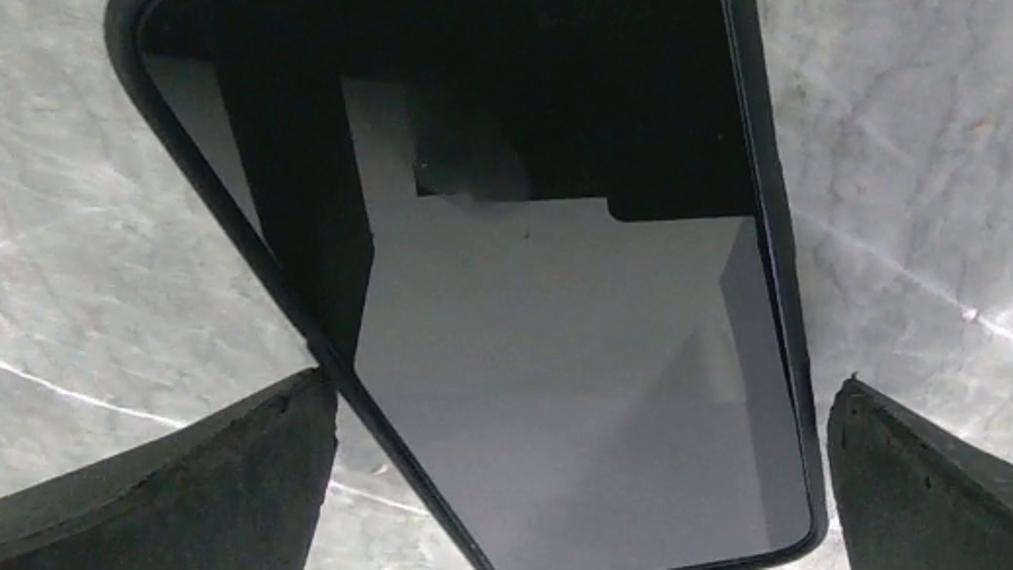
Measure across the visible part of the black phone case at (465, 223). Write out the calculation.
Physical size ≈ 7.9 cm
Endpoints: (246, 260), (779, 171)
Size in the image = √((779 - 246)² + (260 - 171)²) = 540 px
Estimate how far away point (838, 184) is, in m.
0.130
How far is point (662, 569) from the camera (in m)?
0.183
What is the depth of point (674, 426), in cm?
15.3
